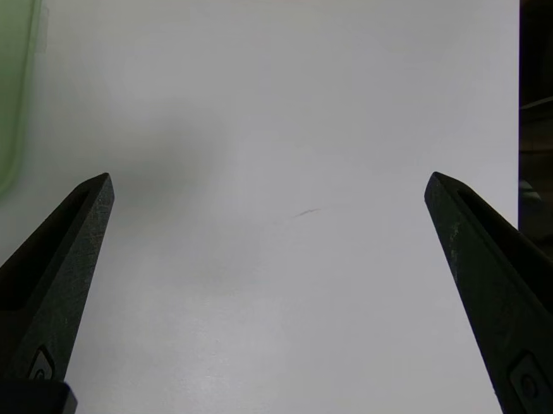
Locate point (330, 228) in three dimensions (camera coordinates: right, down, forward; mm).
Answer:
(40, 16, 320)

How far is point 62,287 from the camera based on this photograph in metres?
0.077

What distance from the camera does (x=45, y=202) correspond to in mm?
251

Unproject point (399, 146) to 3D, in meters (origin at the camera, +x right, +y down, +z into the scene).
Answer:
(0.099, -0.050, 0.349)

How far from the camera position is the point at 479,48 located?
38.9 cm

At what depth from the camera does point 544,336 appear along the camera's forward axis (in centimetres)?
7.5

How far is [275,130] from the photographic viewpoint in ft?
1.023

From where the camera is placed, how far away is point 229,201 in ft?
0.966

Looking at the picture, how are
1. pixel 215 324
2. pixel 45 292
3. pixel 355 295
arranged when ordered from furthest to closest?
pixel 355 295, pixel 215 324, pixel 45 292

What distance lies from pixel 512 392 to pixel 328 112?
0.882 ft

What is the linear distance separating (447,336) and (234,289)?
184 millimetres

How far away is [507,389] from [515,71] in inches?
15.59

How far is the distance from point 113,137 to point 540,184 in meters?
1.608

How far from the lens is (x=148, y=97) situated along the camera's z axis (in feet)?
0.920

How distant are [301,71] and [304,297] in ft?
0.571

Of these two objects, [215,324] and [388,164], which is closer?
[215,324]

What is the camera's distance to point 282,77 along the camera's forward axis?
1.043 ft

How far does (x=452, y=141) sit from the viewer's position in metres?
0.368

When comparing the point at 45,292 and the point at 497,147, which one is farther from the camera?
the point at 497,147

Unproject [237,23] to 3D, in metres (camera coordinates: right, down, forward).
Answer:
(-0.030, -0.140, 0.309)

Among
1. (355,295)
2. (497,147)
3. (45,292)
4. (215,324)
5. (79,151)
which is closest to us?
(45,292)

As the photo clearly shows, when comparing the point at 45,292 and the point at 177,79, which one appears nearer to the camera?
the point at 45,292

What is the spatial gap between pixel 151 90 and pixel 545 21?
1.445 metres
